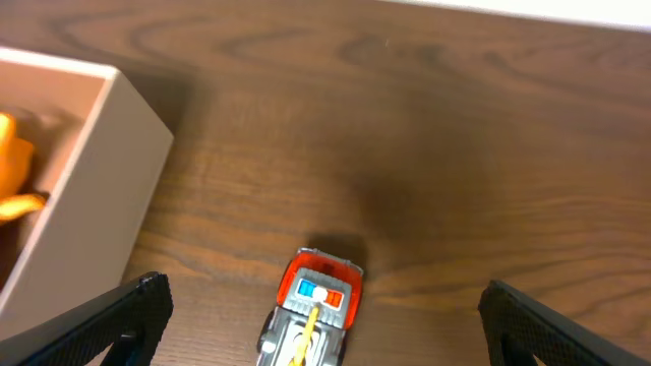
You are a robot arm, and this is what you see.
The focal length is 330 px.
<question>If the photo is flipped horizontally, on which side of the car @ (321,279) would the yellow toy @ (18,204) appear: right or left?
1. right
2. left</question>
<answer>1</answer>
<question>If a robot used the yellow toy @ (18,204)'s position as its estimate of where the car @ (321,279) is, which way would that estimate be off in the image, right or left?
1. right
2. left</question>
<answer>2</answer>
